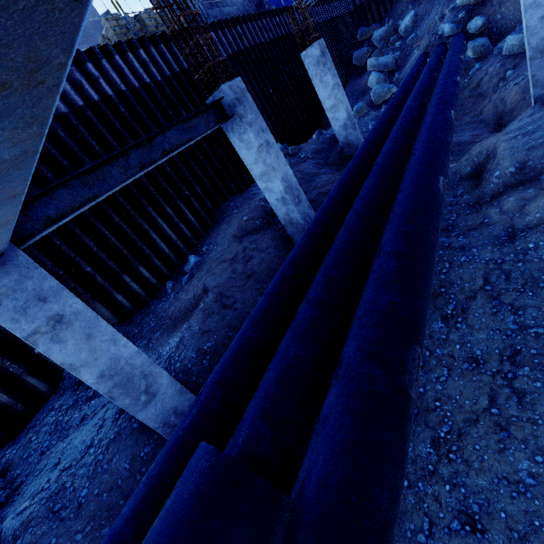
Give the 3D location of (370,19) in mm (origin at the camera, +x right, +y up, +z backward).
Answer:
(8335, 21398, -23094)

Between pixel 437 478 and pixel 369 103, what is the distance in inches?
752

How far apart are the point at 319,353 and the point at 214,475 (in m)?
1.57

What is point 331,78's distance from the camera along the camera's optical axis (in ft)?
28.3

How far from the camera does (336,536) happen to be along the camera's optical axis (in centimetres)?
155

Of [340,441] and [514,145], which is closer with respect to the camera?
[340,441]

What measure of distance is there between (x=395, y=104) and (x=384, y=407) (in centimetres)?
1049

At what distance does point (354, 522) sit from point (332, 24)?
89.4ft

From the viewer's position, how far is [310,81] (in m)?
16.8

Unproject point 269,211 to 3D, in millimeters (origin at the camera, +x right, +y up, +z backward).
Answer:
(-68, 1957, -8758)

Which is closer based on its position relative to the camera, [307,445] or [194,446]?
[307,445]

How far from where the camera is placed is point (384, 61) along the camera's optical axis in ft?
60.2

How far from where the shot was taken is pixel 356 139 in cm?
951

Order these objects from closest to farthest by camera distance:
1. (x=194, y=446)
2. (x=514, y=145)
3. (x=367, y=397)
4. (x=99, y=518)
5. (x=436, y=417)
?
(x=367, y=397) < (x=194, y=446) < (x=436, y=417) < (x=99, y=518) < (x=514, y=145)

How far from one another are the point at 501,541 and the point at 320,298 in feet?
8.74

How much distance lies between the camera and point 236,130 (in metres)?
5.72

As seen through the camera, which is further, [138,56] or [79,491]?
[138,56]

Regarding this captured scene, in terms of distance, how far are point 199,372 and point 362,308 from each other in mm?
3616

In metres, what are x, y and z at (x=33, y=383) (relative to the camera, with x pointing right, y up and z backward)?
(-5.28, -2.48, -6.03)

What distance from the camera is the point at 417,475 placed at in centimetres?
320

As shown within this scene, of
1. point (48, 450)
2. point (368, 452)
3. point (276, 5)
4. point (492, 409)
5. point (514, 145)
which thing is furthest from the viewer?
point (276, 5)

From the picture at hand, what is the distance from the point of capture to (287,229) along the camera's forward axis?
22.9ft

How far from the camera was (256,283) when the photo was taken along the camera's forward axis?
6641mm
